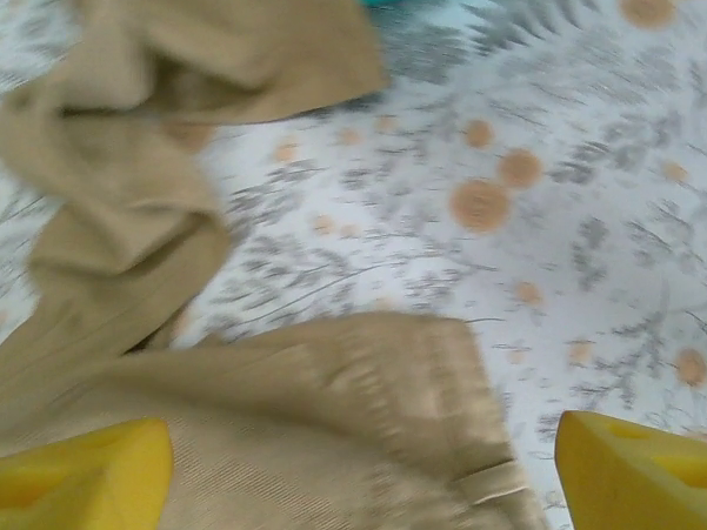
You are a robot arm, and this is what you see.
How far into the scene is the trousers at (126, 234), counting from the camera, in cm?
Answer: 28.5 cm
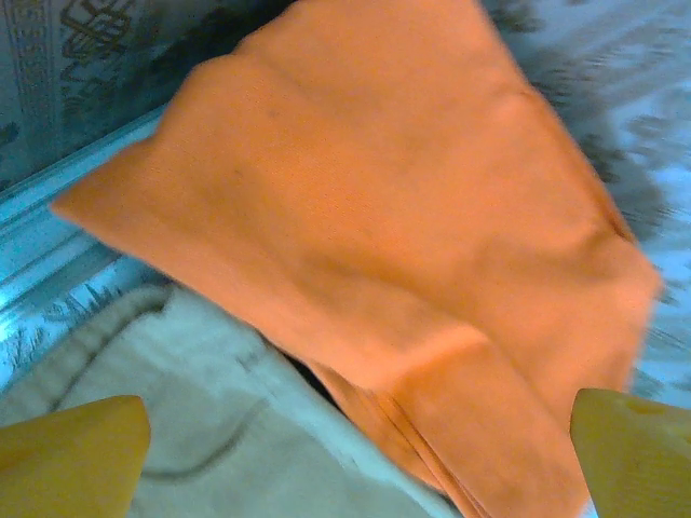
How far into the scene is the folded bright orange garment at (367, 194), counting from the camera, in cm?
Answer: 23.6 cm
